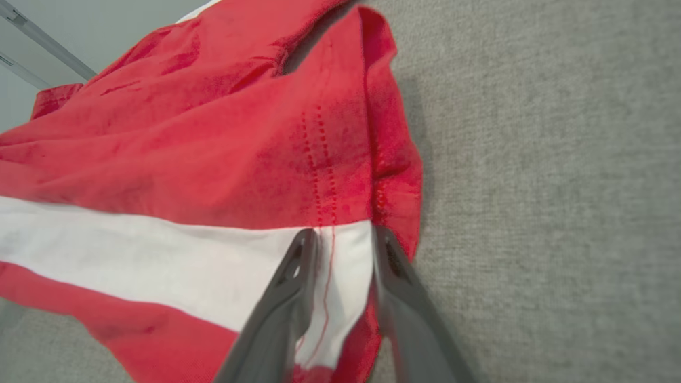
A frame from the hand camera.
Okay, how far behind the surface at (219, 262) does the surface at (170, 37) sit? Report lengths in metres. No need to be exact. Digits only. 0.13
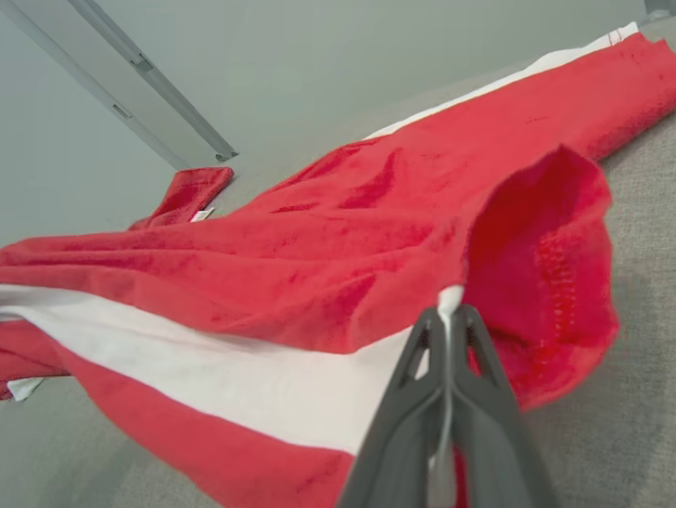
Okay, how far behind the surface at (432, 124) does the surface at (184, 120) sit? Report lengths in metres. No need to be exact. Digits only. 0.85
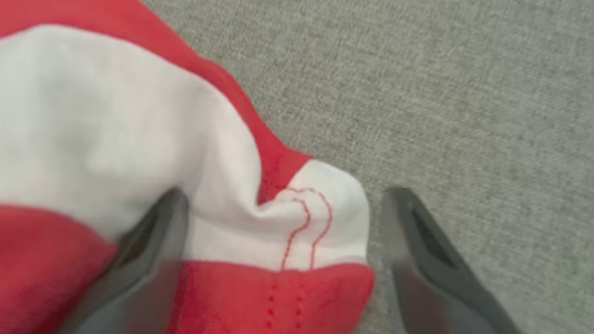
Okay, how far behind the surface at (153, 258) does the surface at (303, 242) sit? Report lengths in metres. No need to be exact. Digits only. 0.02
